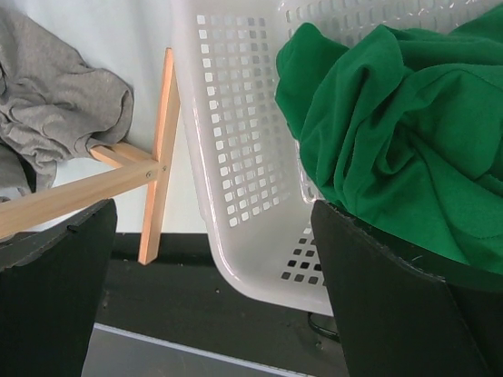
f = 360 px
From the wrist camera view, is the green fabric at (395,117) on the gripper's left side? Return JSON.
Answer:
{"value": false}
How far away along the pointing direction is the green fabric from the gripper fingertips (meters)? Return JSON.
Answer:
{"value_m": 0.034}
